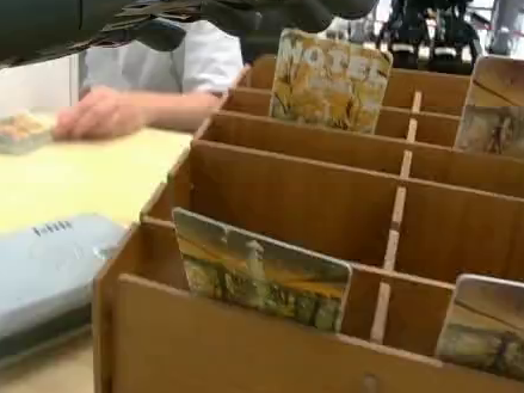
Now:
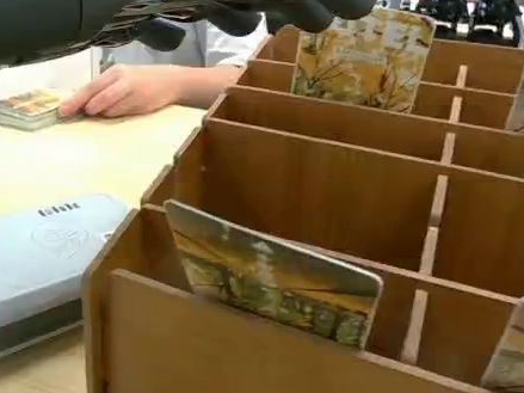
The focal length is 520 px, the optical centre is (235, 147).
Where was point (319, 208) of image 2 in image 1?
[296, 219]
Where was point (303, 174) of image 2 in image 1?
[282, 189]
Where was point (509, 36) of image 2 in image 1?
[467, 59]
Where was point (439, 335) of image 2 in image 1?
[401, 320]
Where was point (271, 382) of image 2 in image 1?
[260, 367]
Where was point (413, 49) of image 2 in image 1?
[374, 79]
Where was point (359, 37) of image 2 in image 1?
[328, 69]
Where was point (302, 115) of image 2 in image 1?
[279, 137]
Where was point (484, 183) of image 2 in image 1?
[436, 193]
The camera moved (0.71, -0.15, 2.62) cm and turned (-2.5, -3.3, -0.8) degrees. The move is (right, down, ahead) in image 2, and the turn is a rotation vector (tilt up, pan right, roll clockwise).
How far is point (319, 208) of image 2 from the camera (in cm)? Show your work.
Match in image 1: (296, 219)
Lens distortion: small
Corrected for the turn = (296, 219) rotated by (2.5, 3.3, 0.8) degrees = (325, 198)
Disparity in y = 198 - 208 = -10 px
Pixels from centre = 198 - 147 = 51 px
Depth = (focal length * move down - pixels from centre * move ahead) / disparity = (520 * (-0.15) - 51 * 2.62) / (-10) = (-78 - 133.62) / (-10) = -211.62 / (-10) = 21.2 cm
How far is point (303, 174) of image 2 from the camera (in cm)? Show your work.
Match in image 1: (282, 189)
Lens distortion: small
Corrected for the turn = (282, 189) rotated by (2.5, 3.3, 0.8) degrees = (312, 167)
Disparity in x = 312 - 303 = 9 px, too small to triangulate
Depth: about 20.3 cm
